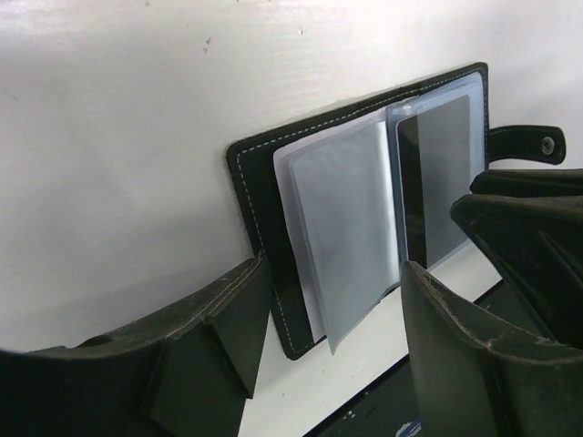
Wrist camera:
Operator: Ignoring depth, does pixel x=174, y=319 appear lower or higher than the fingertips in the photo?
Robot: lower
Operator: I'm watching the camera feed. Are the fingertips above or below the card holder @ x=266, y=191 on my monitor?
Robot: below
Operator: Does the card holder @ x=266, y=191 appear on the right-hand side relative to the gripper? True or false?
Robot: false
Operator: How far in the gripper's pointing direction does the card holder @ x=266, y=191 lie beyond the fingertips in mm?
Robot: 20 millimeters
